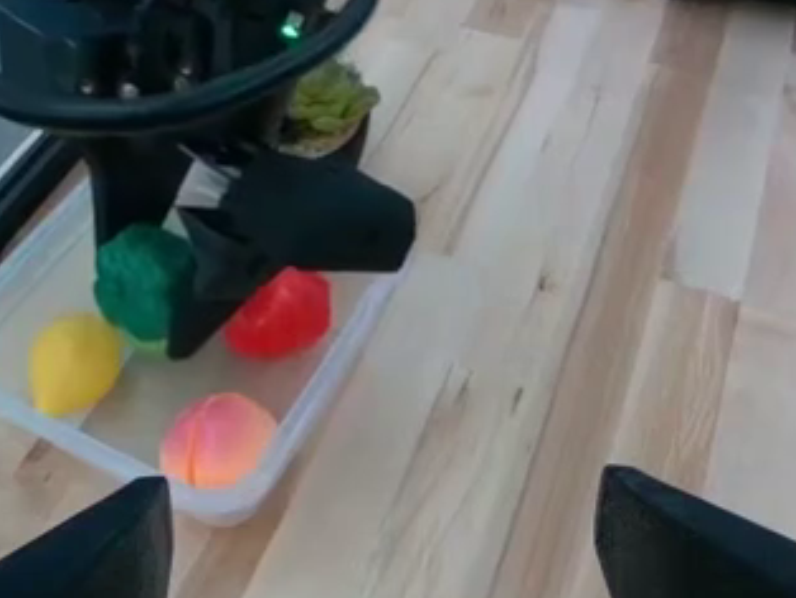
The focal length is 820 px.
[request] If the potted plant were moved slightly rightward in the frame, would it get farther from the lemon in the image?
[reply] Yes
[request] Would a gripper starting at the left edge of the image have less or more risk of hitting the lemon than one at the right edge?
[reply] More
